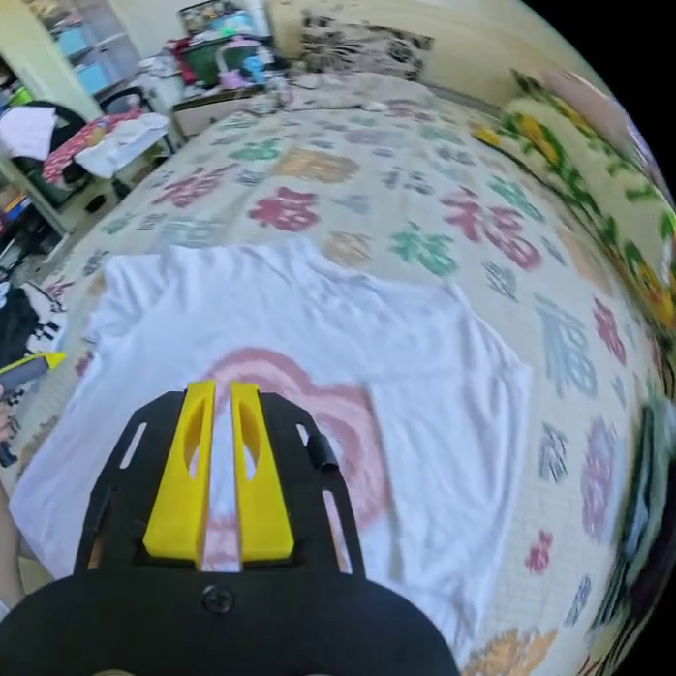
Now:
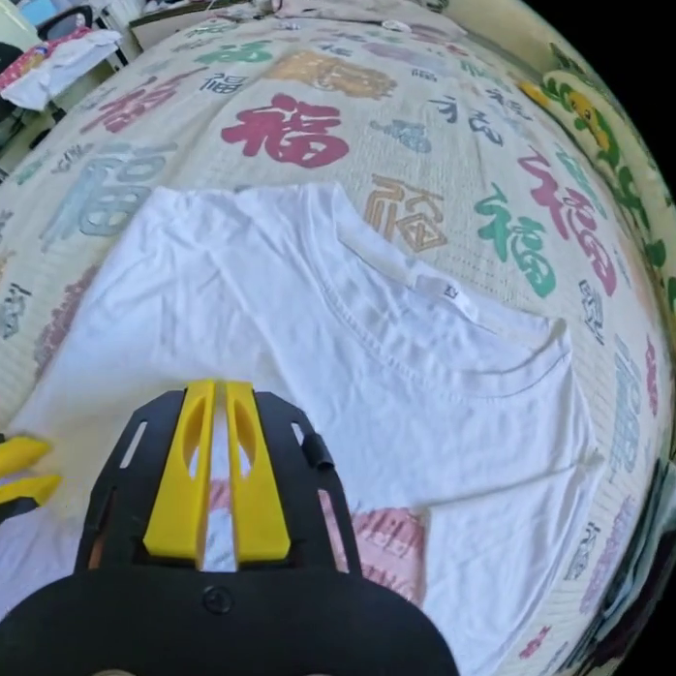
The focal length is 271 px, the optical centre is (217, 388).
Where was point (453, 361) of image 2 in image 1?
[372, 311]
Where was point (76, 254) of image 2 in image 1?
[162, 276]
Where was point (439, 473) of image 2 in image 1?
[371, 364]
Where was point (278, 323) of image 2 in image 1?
[276, 303]
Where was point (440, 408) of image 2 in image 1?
[365, 333]
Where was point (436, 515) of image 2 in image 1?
[375, 388]
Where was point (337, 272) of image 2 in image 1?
[306, 279]
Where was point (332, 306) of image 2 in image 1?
[303, 293]
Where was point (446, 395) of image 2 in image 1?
[369, 327]
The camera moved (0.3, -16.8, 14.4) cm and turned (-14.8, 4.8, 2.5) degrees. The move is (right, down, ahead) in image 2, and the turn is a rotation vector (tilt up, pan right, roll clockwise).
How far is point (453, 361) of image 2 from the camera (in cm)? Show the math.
Match in image 1: (372, 311)
Lens distortion: too large to triangulate
Depth ≈ 15.0 cm
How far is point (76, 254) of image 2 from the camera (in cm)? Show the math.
Match in image 1: (162, 276)
Lens distortion: too large to triangulate
Depth ≈ 24.8 cm
